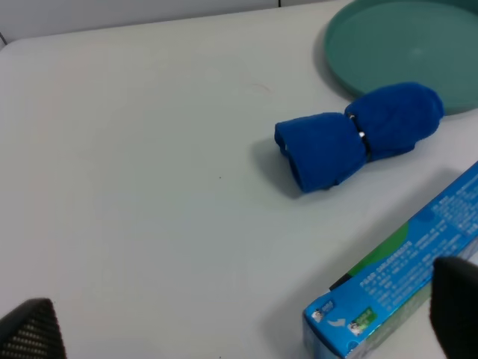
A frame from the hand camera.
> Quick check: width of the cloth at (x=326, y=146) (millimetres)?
It's about 61 mm across.
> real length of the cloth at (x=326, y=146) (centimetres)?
Roughly 16.1 cm at its longest.
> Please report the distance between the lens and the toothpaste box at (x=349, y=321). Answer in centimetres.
I'd estimate 31.4 cm.
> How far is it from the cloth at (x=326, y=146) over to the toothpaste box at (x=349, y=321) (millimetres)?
Looks like 167 mm.
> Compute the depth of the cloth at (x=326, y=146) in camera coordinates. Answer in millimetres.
I'd say 422 mm.
